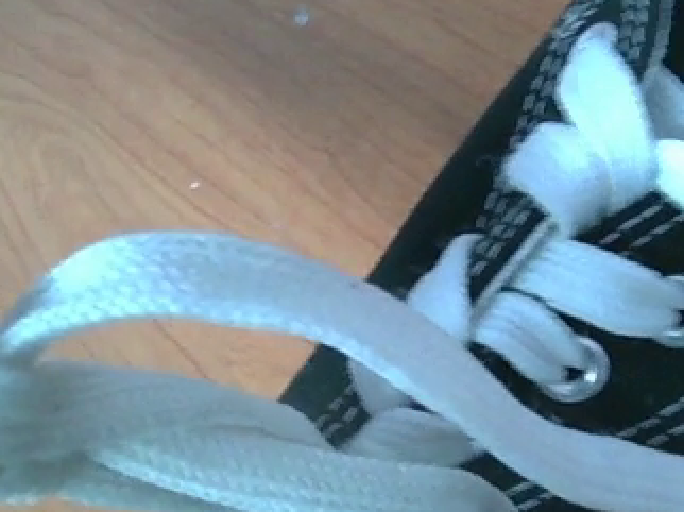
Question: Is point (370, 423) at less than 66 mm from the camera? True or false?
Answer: False

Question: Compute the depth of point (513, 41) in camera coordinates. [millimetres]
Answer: 174 mm

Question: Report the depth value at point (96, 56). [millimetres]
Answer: 257 mm

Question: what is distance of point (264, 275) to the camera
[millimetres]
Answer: 75 mm

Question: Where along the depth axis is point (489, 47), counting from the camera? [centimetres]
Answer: 17.7 cm

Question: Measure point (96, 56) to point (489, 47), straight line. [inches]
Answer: 5.1 in

